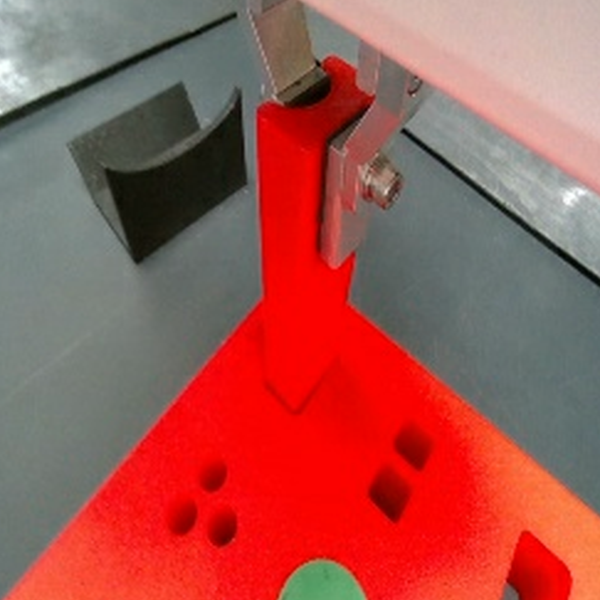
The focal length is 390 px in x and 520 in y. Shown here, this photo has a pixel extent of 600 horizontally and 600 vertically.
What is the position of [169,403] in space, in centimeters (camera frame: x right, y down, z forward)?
(-9.1, 5.4, 26.6)

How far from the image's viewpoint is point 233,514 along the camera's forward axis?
0.19 metres

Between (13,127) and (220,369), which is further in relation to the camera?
(13,127)

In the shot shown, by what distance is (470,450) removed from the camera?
0.684 feet

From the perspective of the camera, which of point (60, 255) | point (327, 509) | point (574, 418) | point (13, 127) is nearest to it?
point (327, 509)

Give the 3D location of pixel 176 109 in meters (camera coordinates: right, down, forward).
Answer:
(-0.125, -0.144, 0.387)

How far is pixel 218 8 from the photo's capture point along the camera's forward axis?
1.716 feet

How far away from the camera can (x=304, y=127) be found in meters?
0.12

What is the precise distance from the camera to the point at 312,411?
0.22 metres

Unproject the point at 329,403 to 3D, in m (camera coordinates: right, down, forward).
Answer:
(0.017, 0.044, 0.218)

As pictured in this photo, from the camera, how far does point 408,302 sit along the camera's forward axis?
1.037 feet

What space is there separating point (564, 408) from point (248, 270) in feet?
0.82

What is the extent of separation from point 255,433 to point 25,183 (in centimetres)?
31.8

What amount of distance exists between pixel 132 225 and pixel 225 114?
10.2cm

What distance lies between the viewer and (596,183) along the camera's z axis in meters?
0.06

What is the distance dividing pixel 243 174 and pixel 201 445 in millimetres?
219

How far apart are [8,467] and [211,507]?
0.493 ft

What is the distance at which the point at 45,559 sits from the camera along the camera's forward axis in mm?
175

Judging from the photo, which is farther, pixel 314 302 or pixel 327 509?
pixel 327 509

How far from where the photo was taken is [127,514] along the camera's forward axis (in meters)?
0.19

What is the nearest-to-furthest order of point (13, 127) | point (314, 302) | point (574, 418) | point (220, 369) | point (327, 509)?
point (314, 302) < point (327, 509) < point (220, 369) < point (574, 418) < point (13, 127)

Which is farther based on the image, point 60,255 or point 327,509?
point 60,255

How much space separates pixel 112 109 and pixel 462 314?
1.306ft
